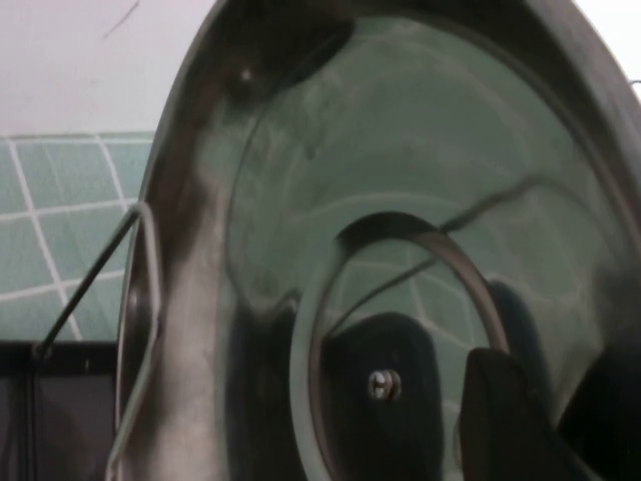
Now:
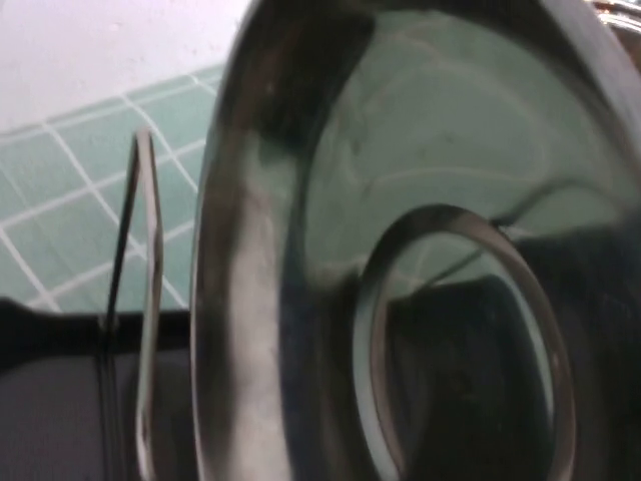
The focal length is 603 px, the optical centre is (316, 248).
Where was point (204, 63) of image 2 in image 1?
hidden
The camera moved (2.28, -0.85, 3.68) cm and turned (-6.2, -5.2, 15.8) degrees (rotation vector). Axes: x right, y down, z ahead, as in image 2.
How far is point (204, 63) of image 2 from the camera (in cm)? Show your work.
Match in image 1: hidden, so can't triangulate
Depth ≈ 42.3 cm
